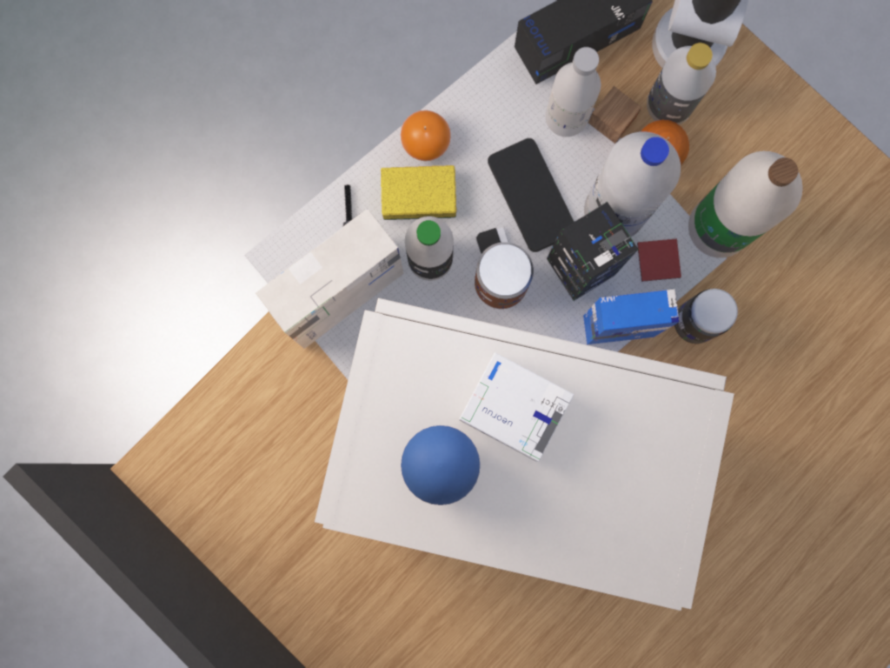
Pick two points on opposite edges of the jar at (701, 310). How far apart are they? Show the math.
Physical span ≈ 5.8 cm
Edges: (692, 296), (718, 335)
Span in the image = sqrt((718 - 692)^2 + (335 - 296)^2) = 47 px
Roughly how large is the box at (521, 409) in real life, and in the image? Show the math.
Physical span ≈ 8.3 cm
Edges: (476, 386), (555, 428)
Span in the image = sqrt((555 - 476)^2 + (428 - 386)^2) = 89 px
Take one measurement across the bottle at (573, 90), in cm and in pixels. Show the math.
Physical span ≈ 5.8 cm
Edges: (554, 83), (596, 100)
Span in the image = sqrt((596 - 554)^2 + (100 - 83)^2) = 45 px
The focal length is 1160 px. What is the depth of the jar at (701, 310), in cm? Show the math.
Depth = focal length * physical span / span in the image = 1160 * 5.8 / 47 = 143.1 cm
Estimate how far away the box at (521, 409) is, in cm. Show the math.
Depth = focal length * physical span / span in the image = 1160 * 8.3 / 89 = 108.2 cm
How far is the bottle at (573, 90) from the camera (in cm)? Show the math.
Depth = focal length * physical span / span in the image = 1160 * 5.8 / 45 = 149.5 cm
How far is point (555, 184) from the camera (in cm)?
161.1
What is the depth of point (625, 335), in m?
1.517
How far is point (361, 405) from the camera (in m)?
1.108
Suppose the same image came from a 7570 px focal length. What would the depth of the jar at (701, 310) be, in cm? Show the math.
Depth = focal length * physical span / span in the image = 7570 * 5.8 / 47 = 934.2 cm
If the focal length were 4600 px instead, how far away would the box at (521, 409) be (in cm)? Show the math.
Depth = focal length * physical span / span in the image = 4600 * 8.3 / 89 = 429.0 cm
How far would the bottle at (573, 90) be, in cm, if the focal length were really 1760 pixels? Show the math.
Depth = focal length * physical span / span in the image = 1760 * 5.8 / 45 = 226.8 cm
